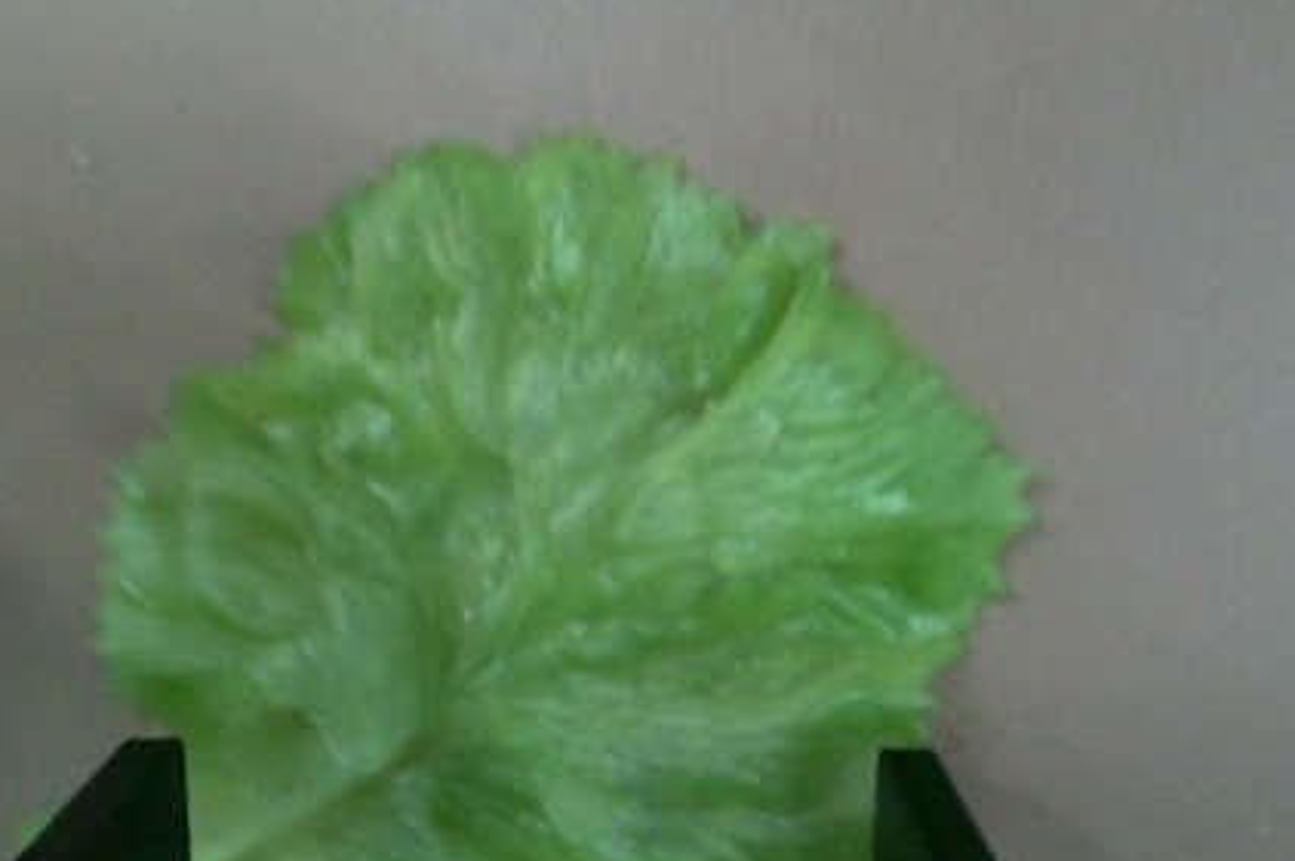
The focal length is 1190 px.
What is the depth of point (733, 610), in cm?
15.6
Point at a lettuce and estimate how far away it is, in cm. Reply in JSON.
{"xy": [533, 595], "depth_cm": 16.1}
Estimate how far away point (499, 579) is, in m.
0.162
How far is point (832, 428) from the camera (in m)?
0.156
